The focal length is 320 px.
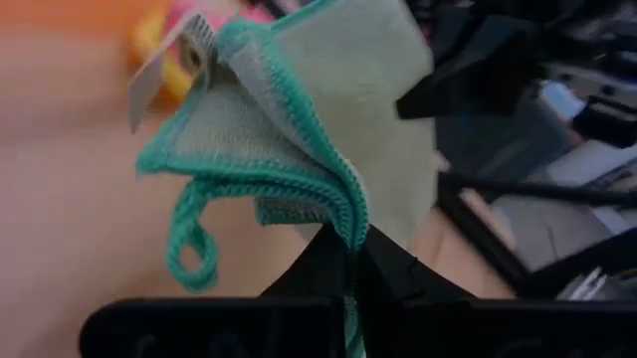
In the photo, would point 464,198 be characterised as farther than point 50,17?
Yes

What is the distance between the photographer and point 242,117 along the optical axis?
0.10 meters

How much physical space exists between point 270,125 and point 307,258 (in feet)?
0.14

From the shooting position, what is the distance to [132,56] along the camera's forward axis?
268 millimetres

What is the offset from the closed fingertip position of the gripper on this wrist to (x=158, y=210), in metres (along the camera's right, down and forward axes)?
(-0.114, -0.001, 0.095)

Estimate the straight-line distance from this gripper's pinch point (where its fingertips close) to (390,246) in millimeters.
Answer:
27

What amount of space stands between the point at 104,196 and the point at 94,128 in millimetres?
52

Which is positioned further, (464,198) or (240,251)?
(464,198)

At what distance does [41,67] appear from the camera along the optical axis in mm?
211

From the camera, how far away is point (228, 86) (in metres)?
0.10

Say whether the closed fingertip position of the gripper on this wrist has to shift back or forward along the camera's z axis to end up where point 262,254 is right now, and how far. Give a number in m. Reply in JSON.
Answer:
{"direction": "forward", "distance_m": 0.126}

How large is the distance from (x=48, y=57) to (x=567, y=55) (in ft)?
1.09

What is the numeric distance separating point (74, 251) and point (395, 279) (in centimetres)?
17.3

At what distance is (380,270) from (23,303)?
16.5 cm

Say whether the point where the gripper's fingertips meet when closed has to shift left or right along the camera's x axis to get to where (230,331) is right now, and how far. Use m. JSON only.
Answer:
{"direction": "left", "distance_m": 0.020}

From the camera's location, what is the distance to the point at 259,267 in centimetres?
22.7

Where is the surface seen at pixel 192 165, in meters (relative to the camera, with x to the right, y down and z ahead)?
(-0.035, -0.004, 0.088)

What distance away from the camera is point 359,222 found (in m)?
0.09

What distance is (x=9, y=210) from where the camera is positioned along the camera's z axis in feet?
0.52

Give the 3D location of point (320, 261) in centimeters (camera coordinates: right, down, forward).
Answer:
(0.0, 1.8, 7.4)

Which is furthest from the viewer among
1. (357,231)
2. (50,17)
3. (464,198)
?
(464,198)

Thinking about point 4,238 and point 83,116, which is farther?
point 83,116

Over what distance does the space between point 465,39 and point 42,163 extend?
0.863 ft

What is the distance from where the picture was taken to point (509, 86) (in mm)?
201

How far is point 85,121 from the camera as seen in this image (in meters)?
0.21

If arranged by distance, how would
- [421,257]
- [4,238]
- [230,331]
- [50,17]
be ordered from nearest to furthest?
[230,331] → [4,238] → [50,17] → [421,257]

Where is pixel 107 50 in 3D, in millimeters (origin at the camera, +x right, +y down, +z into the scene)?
(-171, -105, 255)
